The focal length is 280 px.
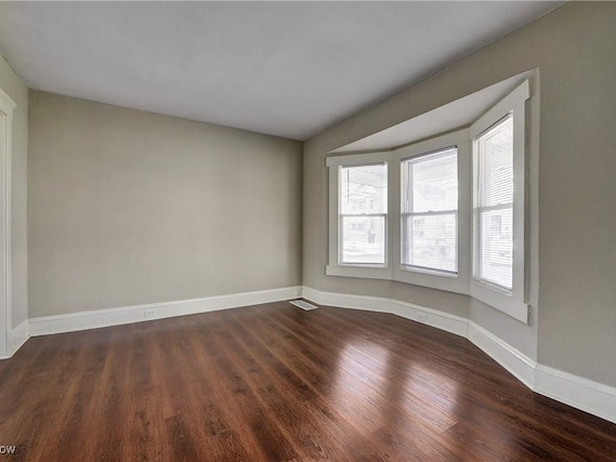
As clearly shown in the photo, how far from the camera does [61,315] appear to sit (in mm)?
3070

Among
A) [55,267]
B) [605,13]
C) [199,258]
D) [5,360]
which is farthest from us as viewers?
[199,258]

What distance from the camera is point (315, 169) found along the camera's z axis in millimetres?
4543

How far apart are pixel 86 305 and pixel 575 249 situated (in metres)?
4.60

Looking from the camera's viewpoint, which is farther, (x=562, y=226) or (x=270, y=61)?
(x=270, y=61)

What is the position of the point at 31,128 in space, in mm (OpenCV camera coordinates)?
(-2967, -1105, 2950)

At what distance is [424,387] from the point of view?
2.08 meters

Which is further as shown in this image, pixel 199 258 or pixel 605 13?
pixel 199 258

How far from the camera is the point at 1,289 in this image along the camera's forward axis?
8.05 feet

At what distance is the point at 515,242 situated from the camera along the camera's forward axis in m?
2.28

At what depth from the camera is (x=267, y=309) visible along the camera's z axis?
4.03 meters

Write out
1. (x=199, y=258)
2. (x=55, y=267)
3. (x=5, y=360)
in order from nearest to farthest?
(x=5, y=360)
(x=55, y=267)
(x=199, y=258)

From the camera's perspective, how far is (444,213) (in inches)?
130

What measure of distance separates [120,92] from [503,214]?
4.06 meters

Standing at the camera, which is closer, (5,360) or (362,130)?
(5,360)

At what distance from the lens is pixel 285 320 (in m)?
3.57

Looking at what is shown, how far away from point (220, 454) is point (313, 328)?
76.2 inches

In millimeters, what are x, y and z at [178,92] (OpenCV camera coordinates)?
(-1423, -1517, 3040)

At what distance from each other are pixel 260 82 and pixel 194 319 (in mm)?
2934

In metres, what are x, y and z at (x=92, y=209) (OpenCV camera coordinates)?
(-2.53, -0.25, 3.23)

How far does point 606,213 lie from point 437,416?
1.63 m

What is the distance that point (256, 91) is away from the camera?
305cm

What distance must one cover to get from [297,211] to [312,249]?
71cm
